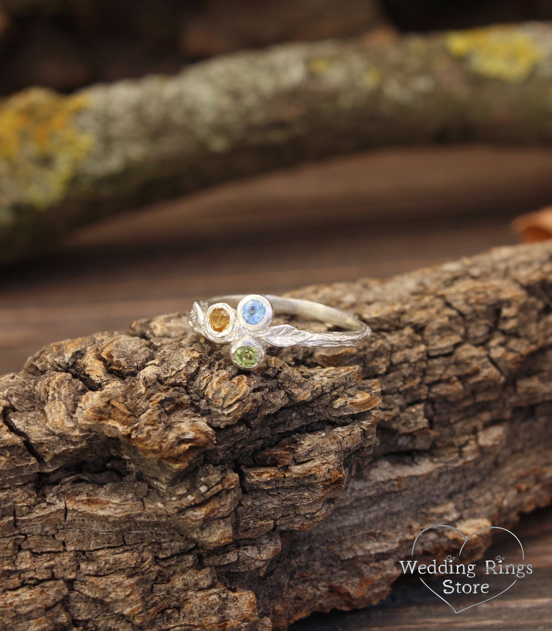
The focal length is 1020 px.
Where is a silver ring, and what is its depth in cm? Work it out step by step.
Position in the image: (260, 329)
Opposite edges: (188, 321), (371, 331)
Apparent size = √((371 - 188)² + (331 - 321)²) = 183 px
Actual size ≈ 2.0 cm
Depth = focal length · actual size / apparent size = 1020 · 2.0 / 183 = 11.1 cm
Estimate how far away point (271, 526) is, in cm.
10.4
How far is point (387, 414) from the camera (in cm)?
11.3
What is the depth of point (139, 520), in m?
0.101
